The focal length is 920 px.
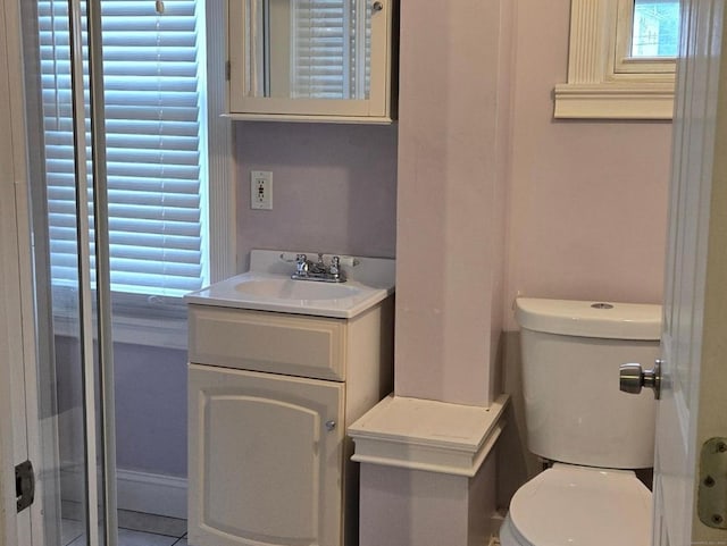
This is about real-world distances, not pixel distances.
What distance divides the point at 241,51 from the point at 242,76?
7cm

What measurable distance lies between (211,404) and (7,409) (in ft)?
4.96

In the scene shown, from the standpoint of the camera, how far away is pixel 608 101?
7.97 ft

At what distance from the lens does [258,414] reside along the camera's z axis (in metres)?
2.40

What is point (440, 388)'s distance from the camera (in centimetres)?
245

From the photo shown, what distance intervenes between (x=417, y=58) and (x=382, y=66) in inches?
6.0

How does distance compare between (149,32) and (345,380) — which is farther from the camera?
(149,32)

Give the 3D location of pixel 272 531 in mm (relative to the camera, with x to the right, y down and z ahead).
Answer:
(-243, 689, 2438)

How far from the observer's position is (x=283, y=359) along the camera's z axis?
235cm

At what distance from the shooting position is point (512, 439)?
8.70 ft

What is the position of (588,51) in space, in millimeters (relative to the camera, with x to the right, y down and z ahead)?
(600, -589, 2438)

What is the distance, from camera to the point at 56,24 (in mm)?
965

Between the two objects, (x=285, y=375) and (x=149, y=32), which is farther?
(x=149, y=32)

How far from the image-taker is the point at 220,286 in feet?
8.43

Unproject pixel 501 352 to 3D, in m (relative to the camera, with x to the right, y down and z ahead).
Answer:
(0.39, 0.23, 2.59)

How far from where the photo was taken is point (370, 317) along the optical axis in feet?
8.06

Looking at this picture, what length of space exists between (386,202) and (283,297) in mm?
411

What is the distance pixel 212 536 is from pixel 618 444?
3.65 feet

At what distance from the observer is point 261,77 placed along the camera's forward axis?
2.65 meters

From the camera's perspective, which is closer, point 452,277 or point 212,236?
point 452,277

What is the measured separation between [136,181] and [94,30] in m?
2.02
